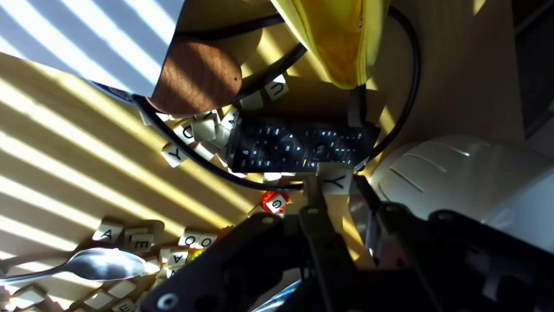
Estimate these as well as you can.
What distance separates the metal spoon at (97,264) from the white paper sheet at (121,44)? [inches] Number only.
7.8
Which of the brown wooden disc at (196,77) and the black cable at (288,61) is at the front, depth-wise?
brown wooden disc
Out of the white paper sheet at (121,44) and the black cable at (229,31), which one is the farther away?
black cable
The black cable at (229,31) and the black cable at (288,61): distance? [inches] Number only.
2.2
